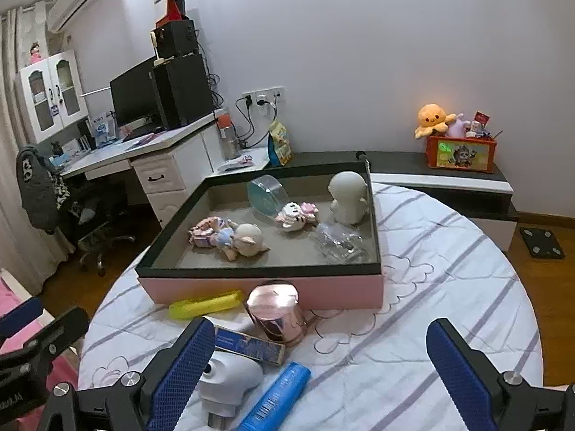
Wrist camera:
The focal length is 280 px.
Horizontal direction for moving the pink box at (333, 292) to the yellow marker at (206, 305)? (left/right)
Left
Toward the pink box at (333, 292) in the image: is the blue marker at (270, 413) moved up or down?
Up
Is the rose metal cup at (277, 311) under 2.3 cm across?
No
Compared to the pink box at (333, 292), is the white plug at (229, 381) more to the left or to the right in this photo?
Left
Down or up in the picture: which way must the pink box at (333, 292) go to end up at the white plug at (229, 381)?
Down
